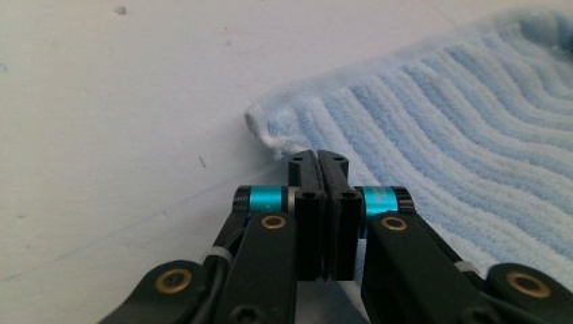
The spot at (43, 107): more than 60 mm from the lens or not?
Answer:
Yes
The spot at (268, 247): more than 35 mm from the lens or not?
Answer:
Yes
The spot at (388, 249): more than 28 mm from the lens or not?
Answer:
Yes
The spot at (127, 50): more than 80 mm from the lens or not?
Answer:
Yes
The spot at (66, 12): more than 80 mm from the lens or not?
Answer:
Yes
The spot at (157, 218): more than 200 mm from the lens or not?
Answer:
No
